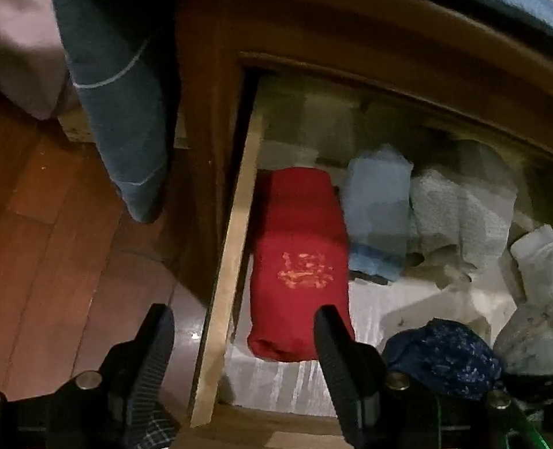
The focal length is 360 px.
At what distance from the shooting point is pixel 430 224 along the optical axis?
0.849 ft

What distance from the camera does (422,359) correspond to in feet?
0.732

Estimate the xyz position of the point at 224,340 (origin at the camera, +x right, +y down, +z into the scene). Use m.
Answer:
(-0.026, 0.061, 0.179)

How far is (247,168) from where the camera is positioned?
0.216 metres

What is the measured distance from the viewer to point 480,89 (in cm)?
14.7

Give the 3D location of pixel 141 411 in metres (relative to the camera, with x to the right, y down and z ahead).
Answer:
(-0.032, 0.046, 0.073)

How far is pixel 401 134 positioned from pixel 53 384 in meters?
0.576

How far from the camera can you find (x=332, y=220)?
23.9cm

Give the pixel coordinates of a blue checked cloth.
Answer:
(110, 61)

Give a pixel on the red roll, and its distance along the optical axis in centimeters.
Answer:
(301, 269), 21.7 centimeters

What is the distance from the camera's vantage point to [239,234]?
201mm

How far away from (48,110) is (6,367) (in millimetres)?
427

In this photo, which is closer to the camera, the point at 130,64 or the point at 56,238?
the point at 130,64

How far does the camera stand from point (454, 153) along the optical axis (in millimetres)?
283

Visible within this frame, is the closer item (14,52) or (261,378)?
(261,378)

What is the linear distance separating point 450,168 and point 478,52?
0.191 metres

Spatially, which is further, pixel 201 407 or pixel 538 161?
pixel 538 161

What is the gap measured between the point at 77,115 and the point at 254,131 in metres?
0.412

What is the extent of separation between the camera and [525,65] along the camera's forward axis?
0.097 metres
